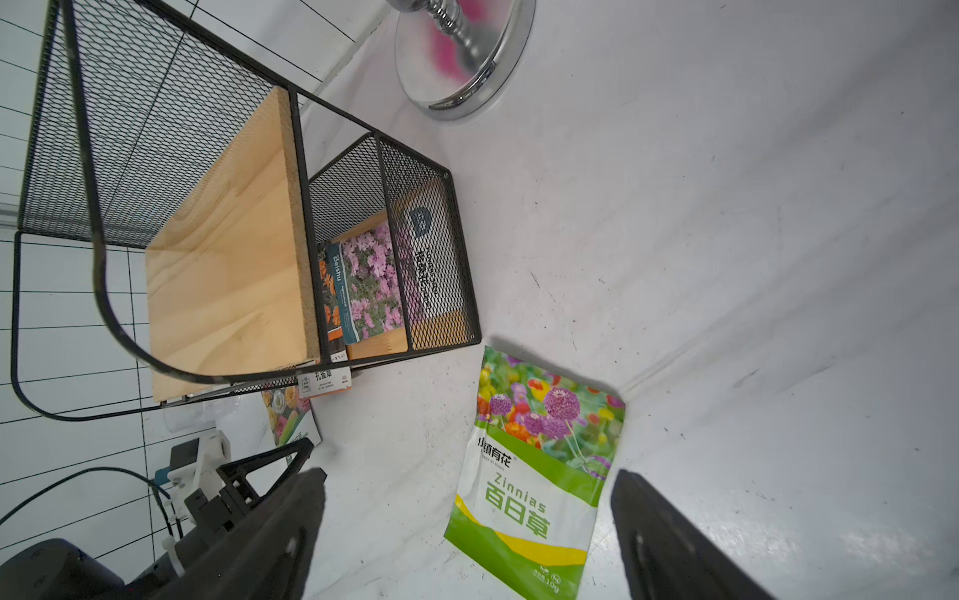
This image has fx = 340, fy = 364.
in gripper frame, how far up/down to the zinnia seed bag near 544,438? 0.124 m down
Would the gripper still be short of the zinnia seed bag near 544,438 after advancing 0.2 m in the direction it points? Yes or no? No
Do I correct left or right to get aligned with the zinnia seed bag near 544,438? right
